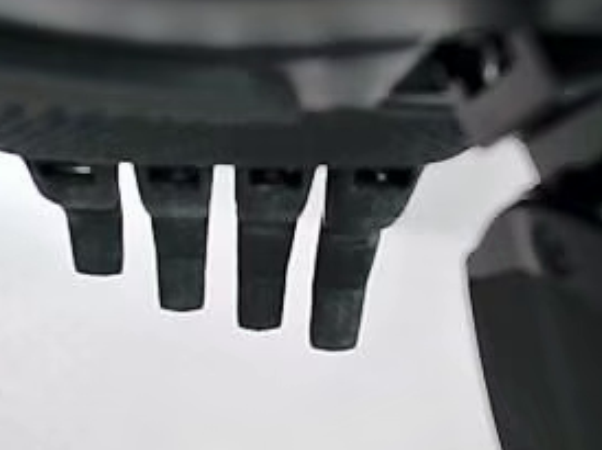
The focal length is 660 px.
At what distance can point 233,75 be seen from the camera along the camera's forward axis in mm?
64

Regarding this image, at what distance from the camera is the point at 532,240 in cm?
7.4

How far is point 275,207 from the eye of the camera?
12.6 cm

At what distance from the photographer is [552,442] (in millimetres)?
80

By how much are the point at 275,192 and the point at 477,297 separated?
4.6cm

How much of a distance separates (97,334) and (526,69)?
0.714 m

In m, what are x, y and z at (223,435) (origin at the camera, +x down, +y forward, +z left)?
(0.289, 0.886, 0.106)

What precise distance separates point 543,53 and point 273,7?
26mm

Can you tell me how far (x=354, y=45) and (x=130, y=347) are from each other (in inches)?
29.43

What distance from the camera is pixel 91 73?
0.062 meters

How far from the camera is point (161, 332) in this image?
79.6 centimetres

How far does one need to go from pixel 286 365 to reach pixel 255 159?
3.031ft

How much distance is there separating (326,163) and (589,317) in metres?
0.037

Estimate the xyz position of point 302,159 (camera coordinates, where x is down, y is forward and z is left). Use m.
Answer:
(-0.008, 0.089, 0.000)

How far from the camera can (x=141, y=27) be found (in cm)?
5.8

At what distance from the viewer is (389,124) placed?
0.265 feet

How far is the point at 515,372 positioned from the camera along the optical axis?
8.1 centimetres

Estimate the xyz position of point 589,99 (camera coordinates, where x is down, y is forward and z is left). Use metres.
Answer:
(-0.011, 0.069, -0.026)
